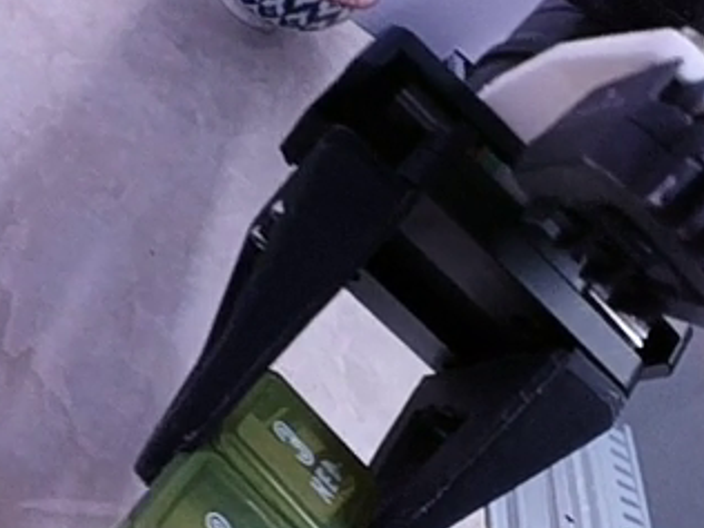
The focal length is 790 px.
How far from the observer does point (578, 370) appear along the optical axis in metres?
0.156

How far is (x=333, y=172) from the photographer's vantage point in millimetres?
149

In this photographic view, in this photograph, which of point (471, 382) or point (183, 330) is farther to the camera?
point (183, 330)

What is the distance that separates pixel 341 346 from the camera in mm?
338

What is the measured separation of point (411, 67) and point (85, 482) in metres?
0.153

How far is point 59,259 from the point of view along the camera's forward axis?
0.869ft

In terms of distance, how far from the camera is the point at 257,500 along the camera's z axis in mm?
145

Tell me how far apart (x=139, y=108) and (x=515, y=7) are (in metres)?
0.399

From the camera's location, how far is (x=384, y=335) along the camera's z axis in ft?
1.180

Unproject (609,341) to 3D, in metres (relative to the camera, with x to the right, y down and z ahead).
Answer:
(0.054, 0.016, 0.158)

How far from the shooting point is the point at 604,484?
0.398 meters

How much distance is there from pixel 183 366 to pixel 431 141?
0.493ft

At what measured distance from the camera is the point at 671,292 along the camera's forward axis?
0.108 m

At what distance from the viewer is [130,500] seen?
228mm

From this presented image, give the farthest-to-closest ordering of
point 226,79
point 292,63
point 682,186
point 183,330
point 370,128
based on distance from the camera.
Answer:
point 292,63 > point 226,79 > point 183,330 > point 370,128 > point 682,186

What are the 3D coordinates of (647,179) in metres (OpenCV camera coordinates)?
(0.033, -0.010, 0.084)

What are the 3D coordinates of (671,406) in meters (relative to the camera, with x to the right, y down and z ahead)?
(0.223, 0.100, 0.514)

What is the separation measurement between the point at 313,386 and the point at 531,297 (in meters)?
0.168

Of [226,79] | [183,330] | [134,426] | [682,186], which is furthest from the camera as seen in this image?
[226,79]

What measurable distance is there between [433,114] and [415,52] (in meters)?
0.014

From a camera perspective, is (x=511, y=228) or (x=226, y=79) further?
(x=226, y=79)

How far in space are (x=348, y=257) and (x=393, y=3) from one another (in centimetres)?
53.3

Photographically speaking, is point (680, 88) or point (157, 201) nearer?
point (680, 88)
